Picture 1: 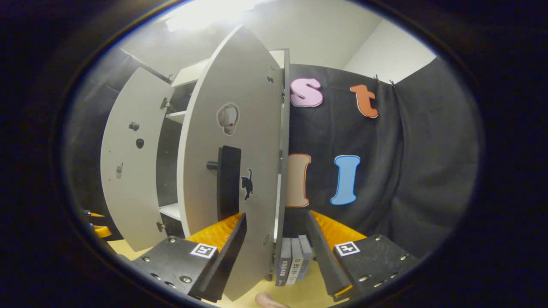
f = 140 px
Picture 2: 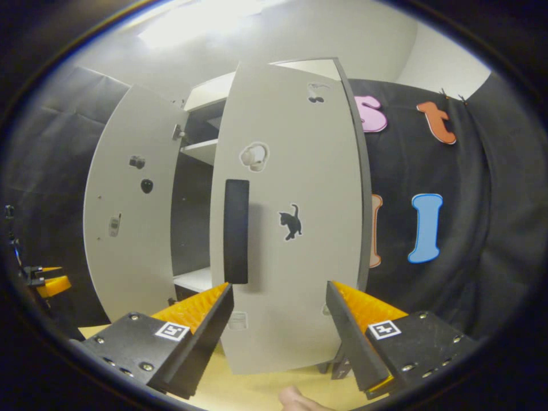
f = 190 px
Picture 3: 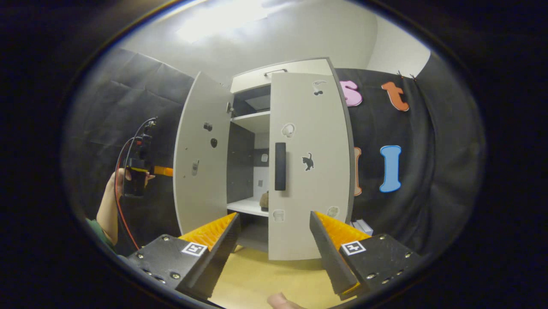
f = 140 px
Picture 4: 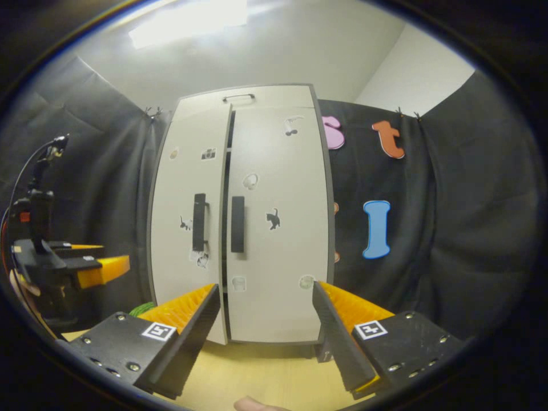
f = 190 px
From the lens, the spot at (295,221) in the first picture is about 68 centimeters away.
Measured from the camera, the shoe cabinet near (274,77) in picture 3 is 43 centimeters away.
